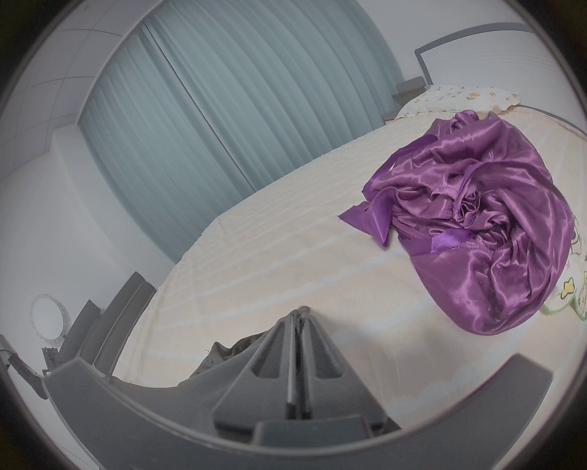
Operator: How much distance separates the camera from point (430, 283)? Tell me briefly.
Robot: The distance between the lens and point (430, 283) is 0.117 m.
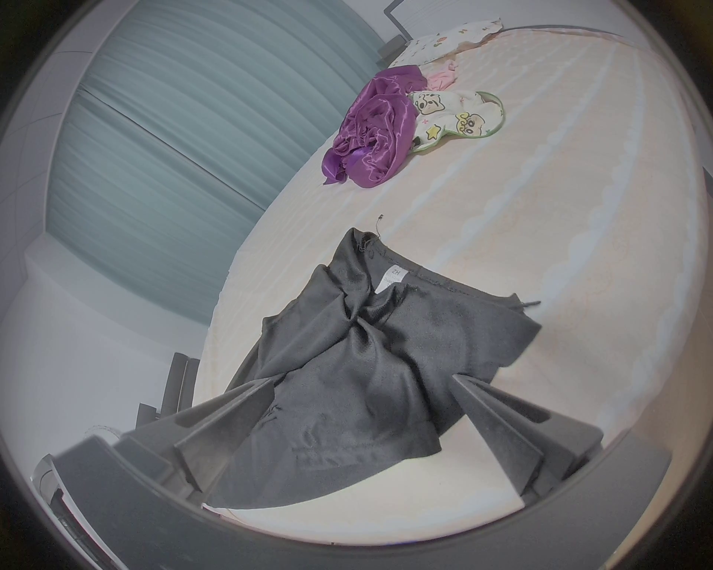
Operator: How much distance separates the camera from point (321, 232)? Tell me briefly.
Robot: The distance between the lens and point (321, 232) is 0.328 m.
